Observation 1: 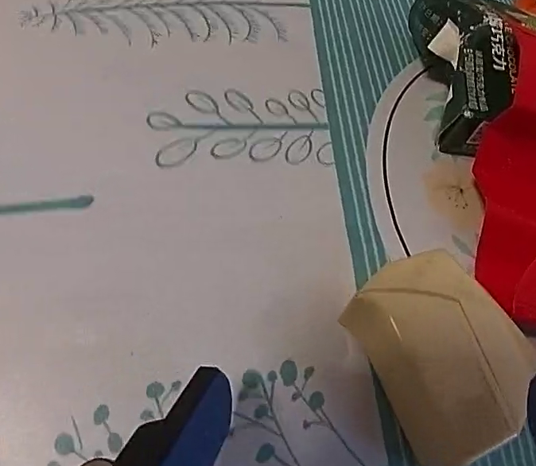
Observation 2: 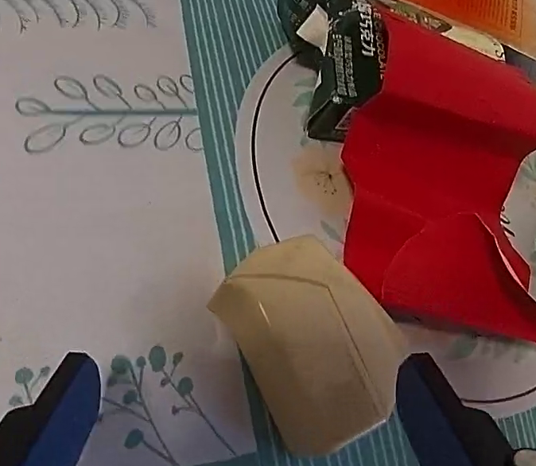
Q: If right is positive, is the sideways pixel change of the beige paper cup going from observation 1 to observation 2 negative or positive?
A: negative
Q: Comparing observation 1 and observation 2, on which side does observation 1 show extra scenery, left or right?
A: left
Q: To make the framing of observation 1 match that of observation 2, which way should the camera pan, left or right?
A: right
